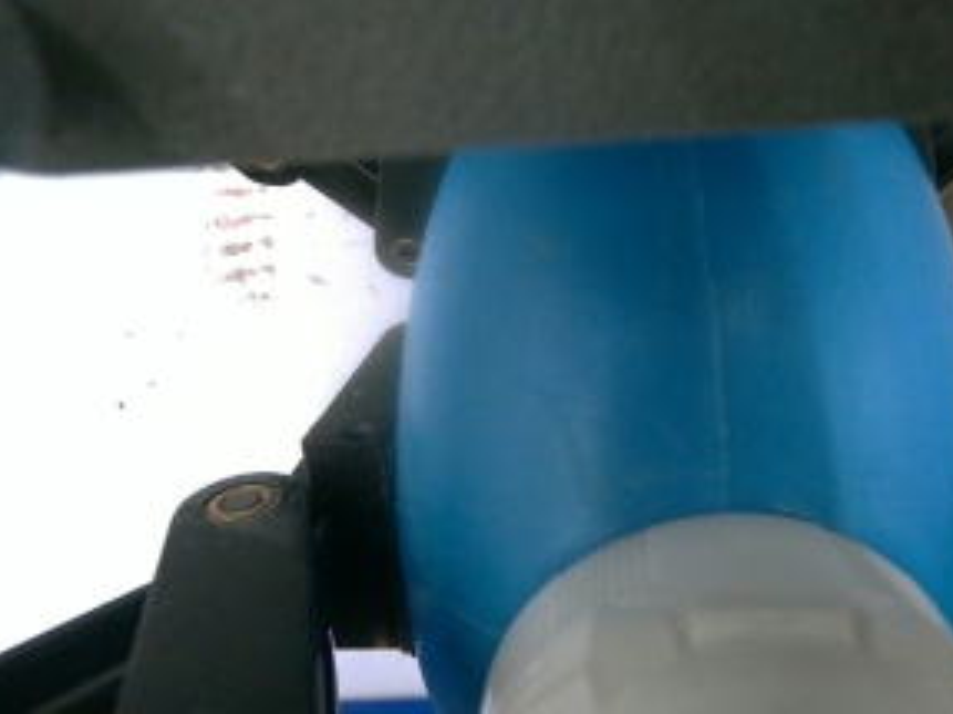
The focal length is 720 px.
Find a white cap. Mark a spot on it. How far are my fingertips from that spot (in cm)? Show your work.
Where the fingertips would meet: pixel (646, 364), depth: about 11.4 cm
White cap: pixel (732, 612), depth: about 5.2 cm
Forward = object depth - fingertip depth = 5.2 - 11.4 = -6.2 cm
Right of the fingertips: about 0.1 cm
Down from the fingertips: about 1.4 cm
Distance = sqrt(forward^2 + right^2 + down^2) = sqrt((-6.2)^2 + 0.1^2 + 1.4^2) = 6.4 cm
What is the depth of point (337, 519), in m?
0.08
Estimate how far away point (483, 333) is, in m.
0.07
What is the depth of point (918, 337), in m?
0.07
